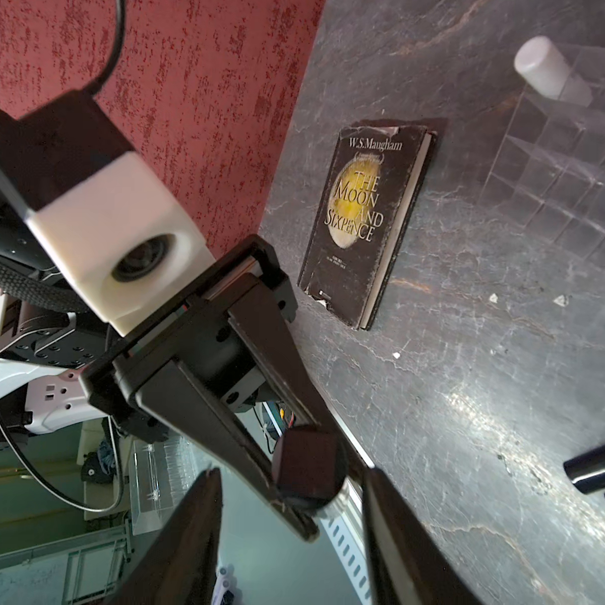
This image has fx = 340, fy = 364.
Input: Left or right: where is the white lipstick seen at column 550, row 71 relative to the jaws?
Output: right
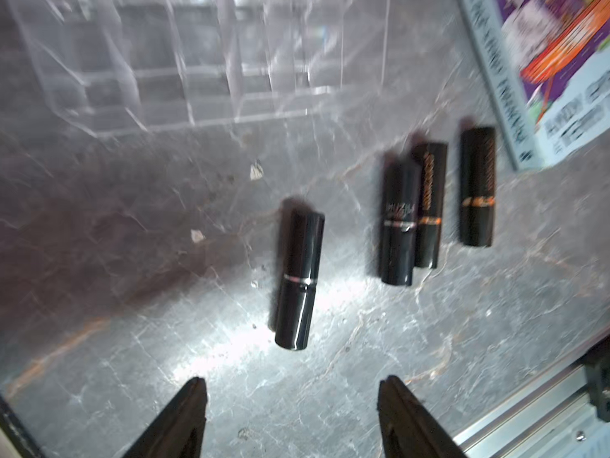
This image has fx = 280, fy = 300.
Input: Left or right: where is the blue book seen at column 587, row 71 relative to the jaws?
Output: right
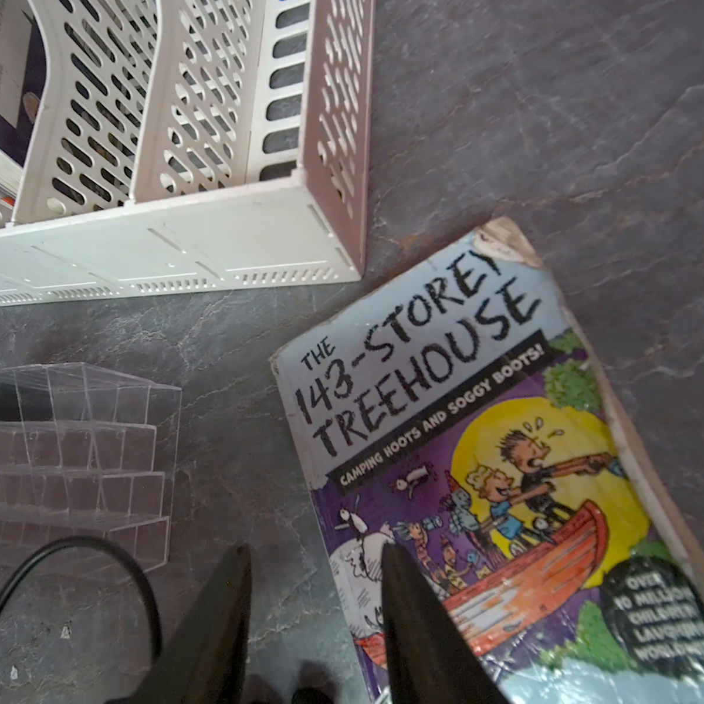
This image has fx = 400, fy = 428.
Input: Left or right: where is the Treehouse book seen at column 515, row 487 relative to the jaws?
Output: right
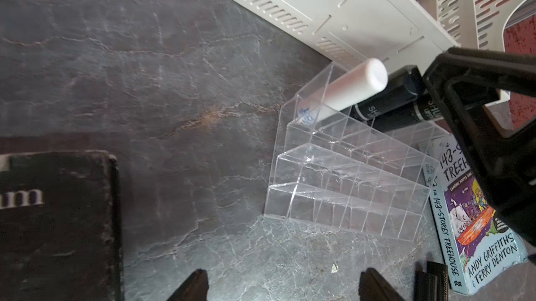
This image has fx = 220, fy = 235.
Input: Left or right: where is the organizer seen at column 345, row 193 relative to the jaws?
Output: right
